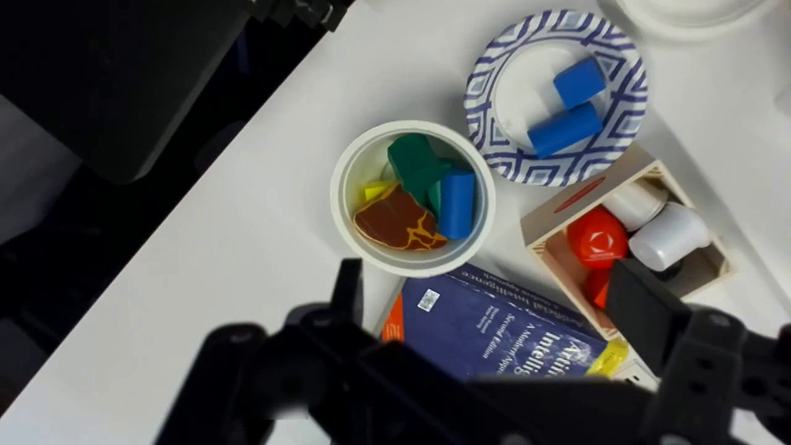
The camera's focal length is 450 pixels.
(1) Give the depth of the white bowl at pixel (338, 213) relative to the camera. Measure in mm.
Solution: 442 millimeters
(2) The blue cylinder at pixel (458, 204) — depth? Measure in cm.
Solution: 43.6 centimeters
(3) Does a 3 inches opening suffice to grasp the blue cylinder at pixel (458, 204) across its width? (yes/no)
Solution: yes
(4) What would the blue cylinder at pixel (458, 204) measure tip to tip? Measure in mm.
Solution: 70 millimeters
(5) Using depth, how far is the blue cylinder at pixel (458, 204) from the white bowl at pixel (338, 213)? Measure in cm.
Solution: 11.6 centimeters
